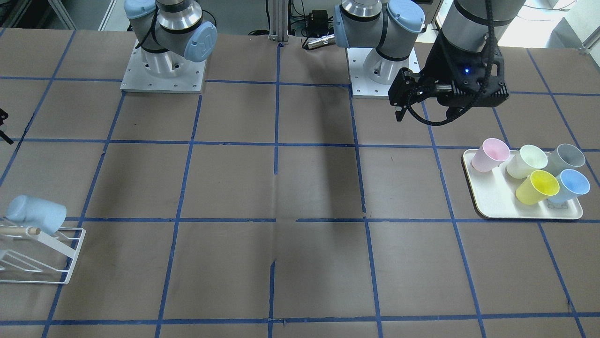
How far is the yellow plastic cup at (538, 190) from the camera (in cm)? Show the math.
Edges: (523, 204), (552, 175)
Real size ~ 10.5 cm
Apparent size = sqrt((552 - 523)**2 + (204 - 175)**2) = 41 px
Focal length ~ 330 px
Distance from the camera = focal length * real size / apparent size = 330 * 10.5 / 41 = 84.5 cm
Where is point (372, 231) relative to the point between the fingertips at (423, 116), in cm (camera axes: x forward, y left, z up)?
27.1, 3.3, -25.4
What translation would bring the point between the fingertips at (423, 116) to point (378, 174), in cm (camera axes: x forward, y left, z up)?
35.8, -0.4, -10.6
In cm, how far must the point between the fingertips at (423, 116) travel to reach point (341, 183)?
37.4
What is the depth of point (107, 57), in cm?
111.4
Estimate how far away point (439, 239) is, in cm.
84.7
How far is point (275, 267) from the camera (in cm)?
79.5
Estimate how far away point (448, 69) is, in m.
0.448
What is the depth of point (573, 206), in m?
0.908
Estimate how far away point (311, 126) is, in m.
1.010
